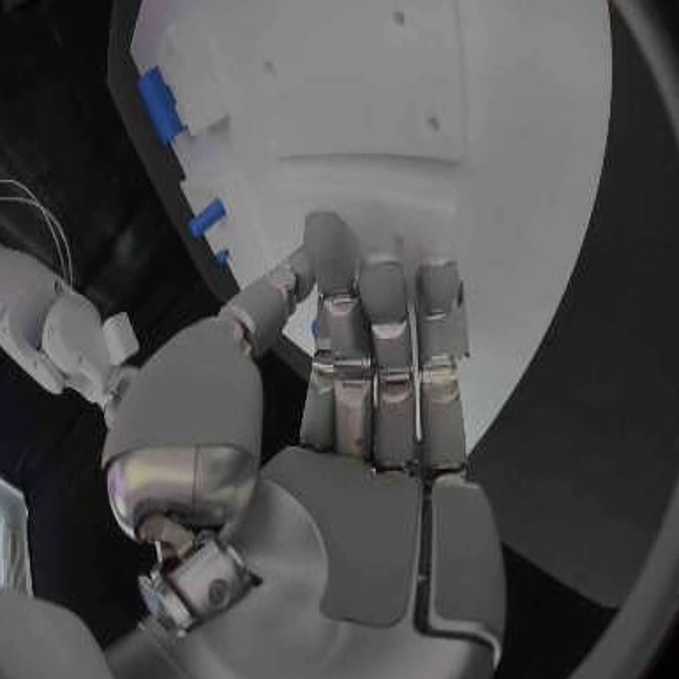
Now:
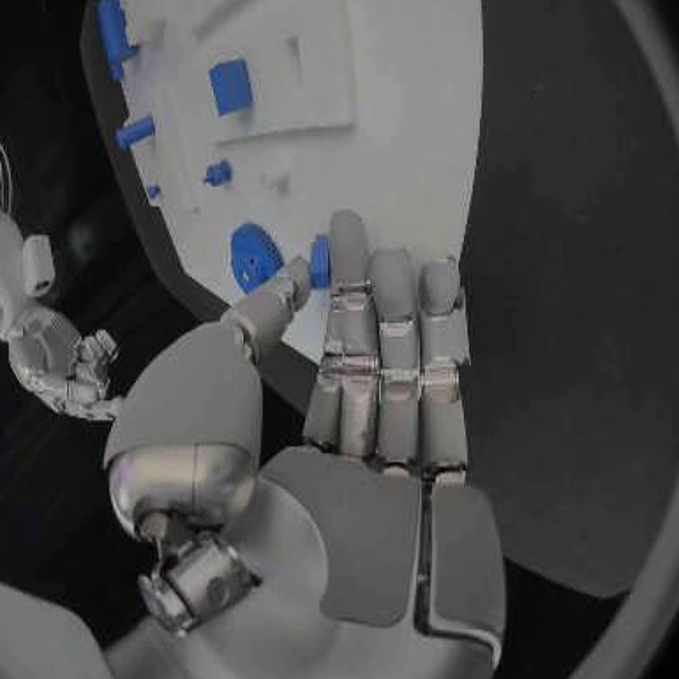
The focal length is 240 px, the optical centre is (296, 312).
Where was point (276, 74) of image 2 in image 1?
[379, 249]
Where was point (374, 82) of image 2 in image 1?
[468, 285]
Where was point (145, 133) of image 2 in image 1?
[215, 217]
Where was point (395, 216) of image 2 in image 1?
[466, 363]
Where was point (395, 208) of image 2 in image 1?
[467, 359]
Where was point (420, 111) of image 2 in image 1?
[500, 317]
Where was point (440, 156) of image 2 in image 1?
[507, 345]
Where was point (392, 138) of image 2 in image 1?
[474, 323]
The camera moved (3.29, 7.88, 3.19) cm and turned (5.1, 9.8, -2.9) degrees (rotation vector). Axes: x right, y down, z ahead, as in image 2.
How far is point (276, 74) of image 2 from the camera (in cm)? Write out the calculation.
Match in image 1: (379, 249)
Lens distortion: too large to triangulate
Depth ≈ 9.5 cm
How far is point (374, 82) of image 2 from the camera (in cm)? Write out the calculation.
Match in image 1: (468, 285)
Lens distortion: too large to triangulate
Depth ≈ 7.9 cm
